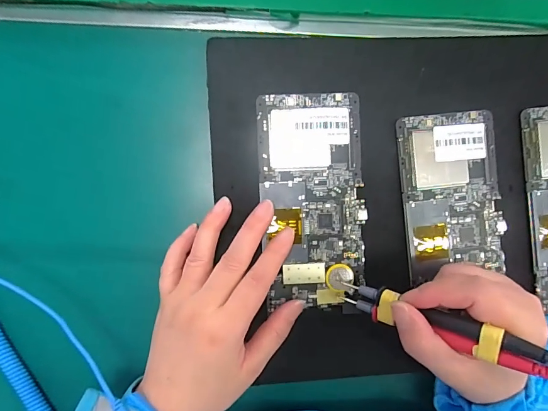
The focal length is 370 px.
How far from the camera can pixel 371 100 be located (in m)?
0.264

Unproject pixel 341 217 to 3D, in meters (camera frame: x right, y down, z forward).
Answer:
(0.049, 0.009, 0.260)

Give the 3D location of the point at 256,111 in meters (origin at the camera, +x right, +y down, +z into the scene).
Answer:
(-0.011, -0.065, 0.264)

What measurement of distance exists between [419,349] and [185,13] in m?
0.268

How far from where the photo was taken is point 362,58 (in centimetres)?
26.5

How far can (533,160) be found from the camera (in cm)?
26.3

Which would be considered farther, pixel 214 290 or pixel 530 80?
pixel 530 80

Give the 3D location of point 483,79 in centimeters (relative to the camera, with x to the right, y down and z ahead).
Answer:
(15.8, -9.4, 26.9)

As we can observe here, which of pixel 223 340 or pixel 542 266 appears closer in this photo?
pixel 223 340

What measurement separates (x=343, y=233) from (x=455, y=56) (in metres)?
0.155

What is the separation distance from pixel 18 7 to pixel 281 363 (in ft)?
1.745

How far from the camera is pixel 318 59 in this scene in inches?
10.43

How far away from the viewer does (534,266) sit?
0.864 ft

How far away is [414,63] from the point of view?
10.56 inches

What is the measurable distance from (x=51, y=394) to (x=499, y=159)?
0.376 m

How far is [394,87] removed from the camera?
0.266 m

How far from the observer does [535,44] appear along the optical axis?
0.272 m

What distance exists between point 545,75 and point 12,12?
1.259 feet

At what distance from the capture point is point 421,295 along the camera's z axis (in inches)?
8.07

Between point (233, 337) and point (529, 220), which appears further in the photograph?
point (529, 220)

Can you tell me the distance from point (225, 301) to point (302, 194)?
0.090 m
